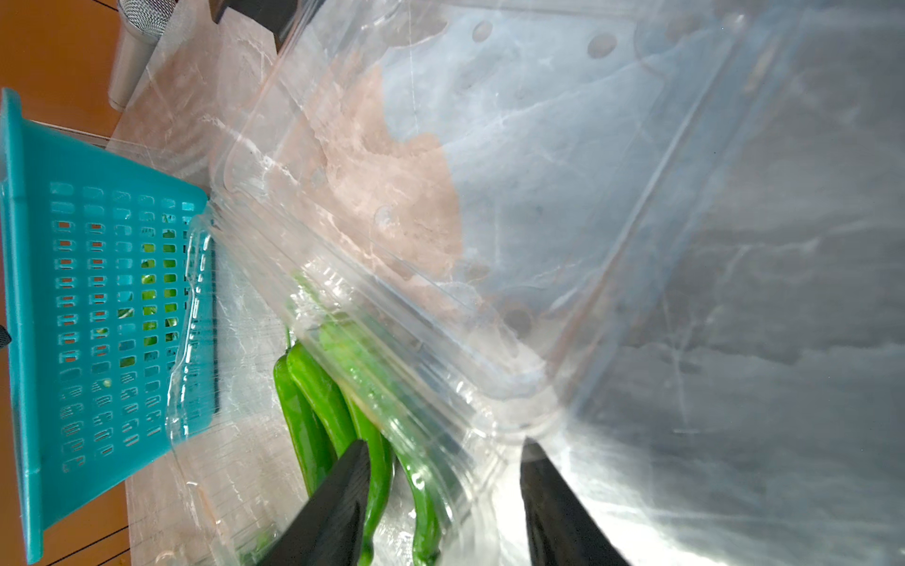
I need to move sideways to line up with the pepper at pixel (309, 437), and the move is 69 mm left.
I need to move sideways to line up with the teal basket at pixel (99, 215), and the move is 230 mm left.
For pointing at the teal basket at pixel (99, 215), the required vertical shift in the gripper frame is up.
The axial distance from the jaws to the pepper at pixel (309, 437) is 47 mm.
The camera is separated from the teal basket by 210 mm.
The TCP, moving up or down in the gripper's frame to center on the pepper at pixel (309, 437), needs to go 52 mm down.
